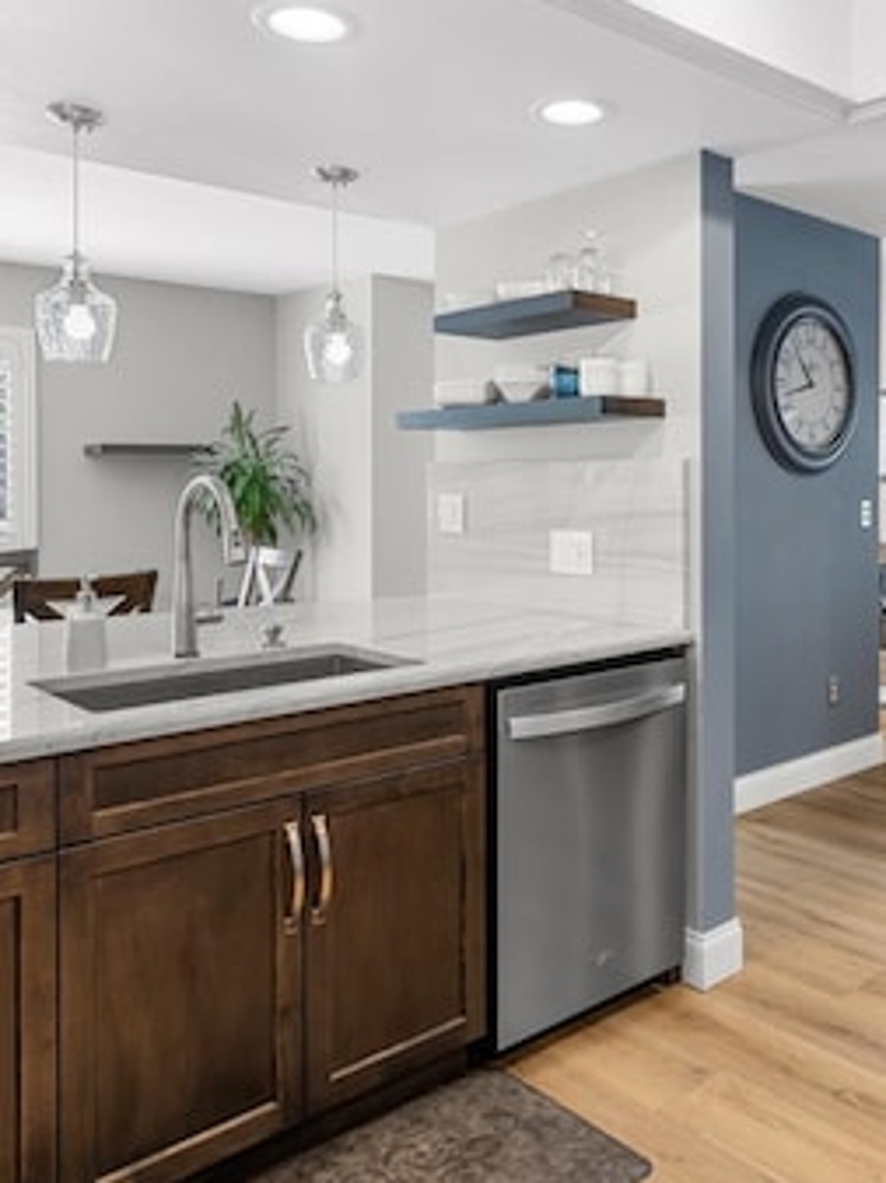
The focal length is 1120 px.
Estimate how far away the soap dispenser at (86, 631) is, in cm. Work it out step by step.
Opposite edges: (85, 578), (85, 672)
True size ~ 20.6 cm
Apparent size = 672 - 578 = 94 px
Depth = focal length * true size / apparent size = 1120 * 20.6 / 94 = 245.4 cm
